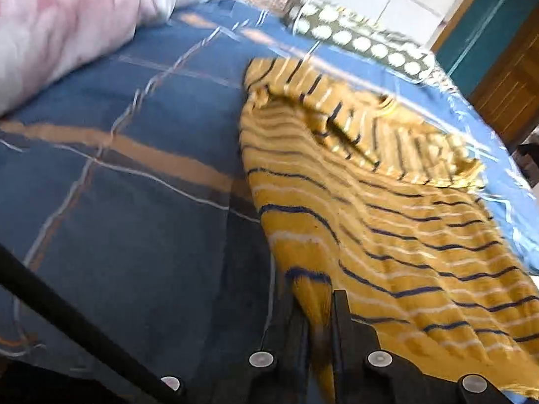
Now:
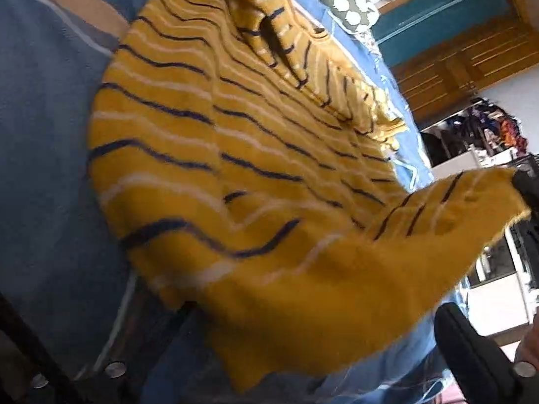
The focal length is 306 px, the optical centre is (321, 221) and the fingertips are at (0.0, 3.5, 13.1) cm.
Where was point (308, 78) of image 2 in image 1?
[380, 159]
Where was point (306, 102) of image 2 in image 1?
[383, 181]
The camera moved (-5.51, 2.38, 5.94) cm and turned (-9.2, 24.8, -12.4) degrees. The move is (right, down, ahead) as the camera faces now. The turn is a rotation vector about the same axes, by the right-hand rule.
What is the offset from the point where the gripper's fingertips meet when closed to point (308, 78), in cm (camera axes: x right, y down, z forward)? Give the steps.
In image 1: (380, 159)
Lens distortion: significant, but it mostly cancels in the depth
Without the rotation = (380, 159) rotated by (9.2, -24.8, 12.4) degrees = (264, 105)
Disparity in x = 264 - 308 = -44 px
Pixels from centre = 264 - 321 = -57 px
Depth = (focal length * move right - pixels from centre * move ahead) / disparity = (306 * (-5.51) - (-57) * 5.94) / (-44) = (-1686.06 - (-338.58)) / (-44) = -1347.48 / (-44) = 30.6 cm
Right of the camera: about -1.5 cm
Down from the camera: about -15.3 cm
From the fingertips = (right, down, depth) - fingertips = (-1.5, -15.3, 30.6) - (0.0, 3.5, 13.1) = (-1.5, -18.8, 17.5) cm
Between the fingers? no
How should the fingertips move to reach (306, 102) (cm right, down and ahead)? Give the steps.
In image 1: (383, 181)
Lens distortion: small
Without the rotation = (383, 181) rotated by (9.2, -24.8, 12.4) degrees = (262, 129)
Disparity in x = 262 - 306 = -44 px
Pixels from centre = 262 - 321 = -59 px
Depth = (focal length * move right - pixels from centre * move ahead) / disparity = (306 * (-5.51) - (-59) * 5.94) / (-44) = (-1686.06 - (-350.46)) / (-44) = -1335.6 / (-44) = 30.4 cm
Right of the camera: about -1.6 cm
Down from the camera: about -12.5 cm
From the fingertips = (right, down, depth) - fingertips = (-1.6, -12.5, 30.4) - (0.0, 3.5, 13.1) = (-1.6, -16.0, 17.3) cm
Between the fingers? no
